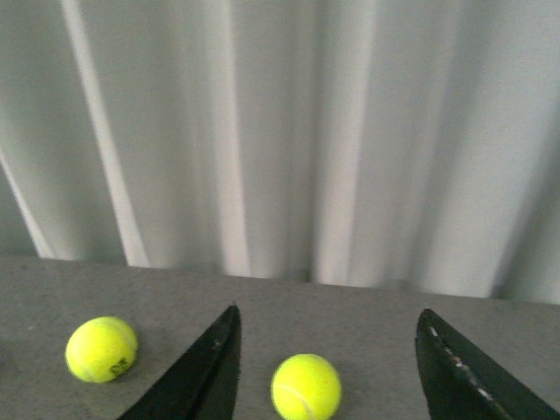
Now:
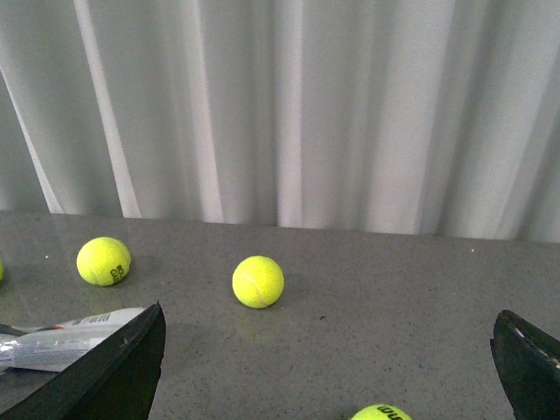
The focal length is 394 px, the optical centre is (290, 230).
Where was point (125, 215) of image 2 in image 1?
[130, 263]
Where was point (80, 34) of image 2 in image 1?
[70, 46]
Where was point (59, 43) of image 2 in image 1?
[44, 57]
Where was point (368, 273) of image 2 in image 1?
hidden
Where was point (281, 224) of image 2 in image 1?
[320, 278]
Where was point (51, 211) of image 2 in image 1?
[41, 255]
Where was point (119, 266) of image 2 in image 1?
[122, 360]
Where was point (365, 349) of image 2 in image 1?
out of view
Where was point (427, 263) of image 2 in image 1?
[512, 345]
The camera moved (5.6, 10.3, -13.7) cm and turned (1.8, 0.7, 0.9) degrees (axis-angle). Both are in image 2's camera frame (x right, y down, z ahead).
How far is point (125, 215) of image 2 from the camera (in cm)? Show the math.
Match in image 1: (130, 263)
Lens distortion: small
Without the rotation = (130, 263) rotated by (-1.8, -0.7, -0.9) degrees = (124, 278)
Shift in y = 278 - 215 = 63 px
Pixels from centre = 278 - 230 = 48 px
Depth = (focal length * move down - pixels from centre * move ahead) / shift = (394 * 10.3 - 48 * (-13.7)) / 63 = (4058.2 - (-657.6)) / 63 = 4715.8 / 63 = 74.9 cm
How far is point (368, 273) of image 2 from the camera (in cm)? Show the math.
Match in image 1: hidden, so can't triangulate
Estimated depth: about 59.9 cm
